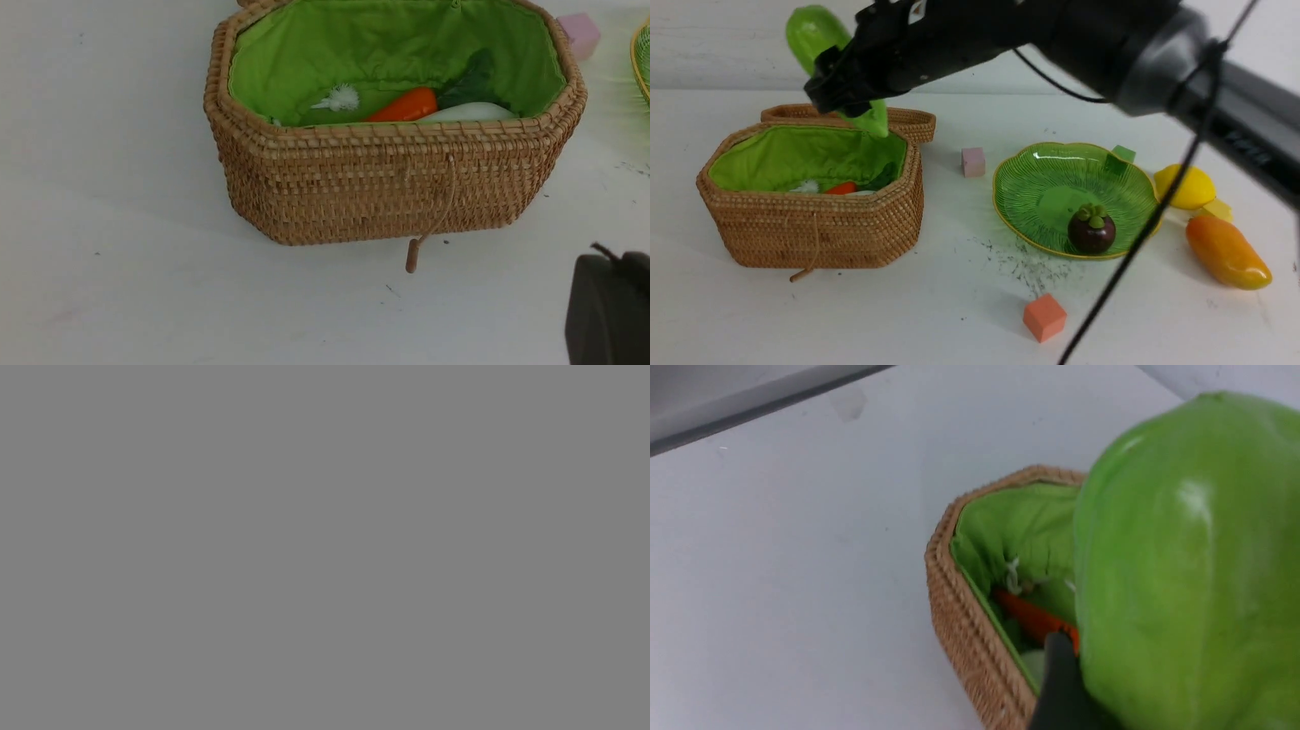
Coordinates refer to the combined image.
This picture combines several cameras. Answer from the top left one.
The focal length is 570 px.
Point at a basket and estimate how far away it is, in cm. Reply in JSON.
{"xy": [392, 182], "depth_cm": 37.2}
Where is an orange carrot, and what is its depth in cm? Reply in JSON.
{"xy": [404, 106], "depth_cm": 48.7}
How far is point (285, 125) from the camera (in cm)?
47.9
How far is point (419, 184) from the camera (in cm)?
37.8
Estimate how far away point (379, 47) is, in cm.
48.6
